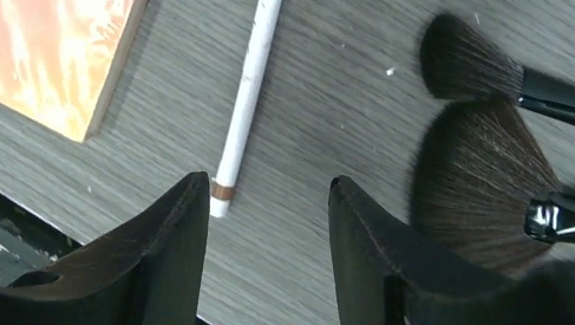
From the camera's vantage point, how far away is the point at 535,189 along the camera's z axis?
0.174 m

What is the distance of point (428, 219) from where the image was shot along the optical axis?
184mm

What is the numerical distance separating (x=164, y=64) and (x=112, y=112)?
30 millimetres

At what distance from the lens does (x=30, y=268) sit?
22.5cm

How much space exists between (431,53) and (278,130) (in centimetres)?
6.1

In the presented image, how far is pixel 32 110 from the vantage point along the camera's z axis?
19.1 cm

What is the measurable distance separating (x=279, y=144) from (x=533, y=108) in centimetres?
8.7

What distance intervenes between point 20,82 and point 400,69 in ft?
0.464

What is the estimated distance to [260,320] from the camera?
0.216 m

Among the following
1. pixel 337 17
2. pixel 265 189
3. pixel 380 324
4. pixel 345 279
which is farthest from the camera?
pixel 265 189

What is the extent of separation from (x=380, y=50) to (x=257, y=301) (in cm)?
11.2

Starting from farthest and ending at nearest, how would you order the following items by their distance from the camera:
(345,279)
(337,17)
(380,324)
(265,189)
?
(265,189)
(337,17)
(345,279)
(380,324)

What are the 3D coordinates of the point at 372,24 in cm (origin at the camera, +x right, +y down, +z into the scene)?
(2.9, -4.8, 17.4)

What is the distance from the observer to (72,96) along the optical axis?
187mm

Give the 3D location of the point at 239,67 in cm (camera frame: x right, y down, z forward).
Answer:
(-1.8, -3.5, 18.5)

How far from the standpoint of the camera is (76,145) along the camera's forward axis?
0.204 m

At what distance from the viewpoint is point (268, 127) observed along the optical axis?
0.625ft

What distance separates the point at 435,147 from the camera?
18.0 centimetres

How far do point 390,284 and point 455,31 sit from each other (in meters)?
0.115

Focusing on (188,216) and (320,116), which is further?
(320,116)

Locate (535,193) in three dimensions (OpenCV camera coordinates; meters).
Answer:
(0.084, 0.010, 0.175)

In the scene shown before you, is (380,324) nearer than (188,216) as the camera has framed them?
Yes

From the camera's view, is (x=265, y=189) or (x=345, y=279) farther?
(x=265, y=189)
